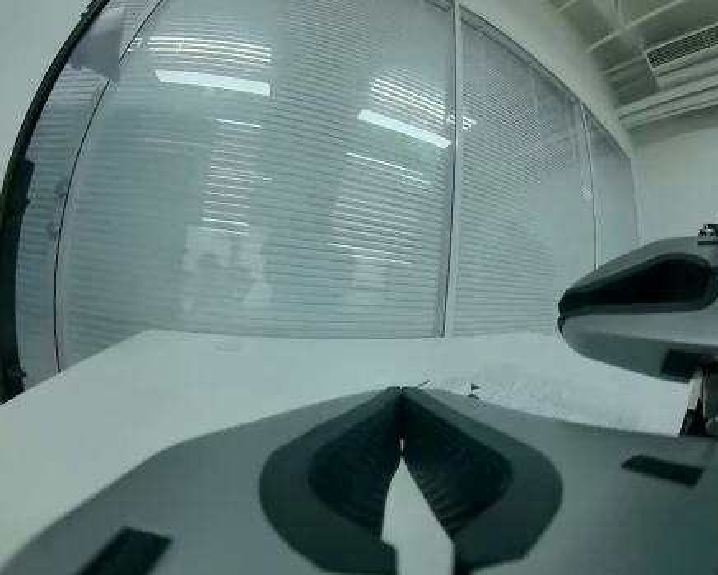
What is the distance between the camera and the spot at <424, 175>? 647mm
What is the distance between the camera and the spot at <443, 155>? 656mm
What is the distance between the camera and the spot at <242, 388>? 321mm
What is the distance between the camera and the spot at <562, 185>? 806mm
What is the distance between the camera and the spot at <315, 223>? 583mm
What is the distance between the camera and the spot at <219, 279>? 531mm
I want to know how far the spot at <567, 140> is from the spot at <219, 279>. 1487mm
Range to the spot at <567, 140>? 807mm
